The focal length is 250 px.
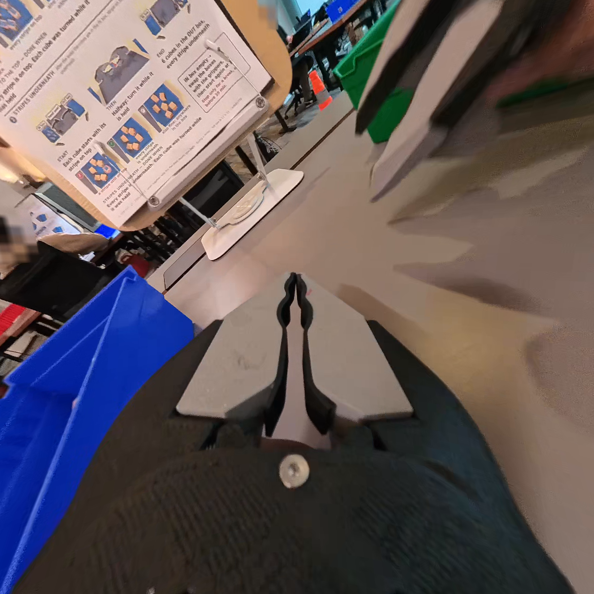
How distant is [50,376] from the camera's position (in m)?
0.31

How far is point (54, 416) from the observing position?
0.31m

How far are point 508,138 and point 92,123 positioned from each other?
17.71 inches

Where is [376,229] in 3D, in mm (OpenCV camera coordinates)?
(78, -66, 245)

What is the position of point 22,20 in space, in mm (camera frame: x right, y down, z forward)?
(-294, -296, 267)

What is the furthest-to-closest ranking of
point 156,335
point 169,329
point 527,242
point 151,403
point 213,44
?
point 213,44 > point 169,329 > point 156,335 > point 527,242 > point 151,403

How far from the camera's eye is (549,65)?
0.12 metres

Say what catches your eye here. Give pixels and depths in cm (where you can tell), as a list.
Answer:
- blue bin [80,369]
- green bin [363,77]
- board [128,80]: 30.0 cm

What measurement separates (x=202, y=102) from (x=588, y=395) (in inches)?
17.27

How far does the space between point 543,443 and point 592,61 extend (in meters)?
0.18

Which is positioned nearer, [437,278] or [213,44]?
[437,278]

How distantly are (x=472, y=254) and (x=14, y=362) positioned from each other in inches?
129.74

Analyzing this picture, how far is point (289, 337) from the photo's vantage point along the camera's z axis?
226 millimetres

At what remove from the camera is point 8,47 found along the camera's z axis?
0.27 m

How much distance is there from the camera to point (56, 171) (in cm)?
31.0

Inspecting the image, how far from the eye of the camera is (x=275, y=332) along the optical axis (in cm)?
9.0

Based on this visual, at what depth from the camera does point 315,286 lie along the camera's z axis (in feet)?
0.39

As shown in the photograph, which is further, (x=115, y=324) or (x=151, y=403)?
(x=115, y=324)
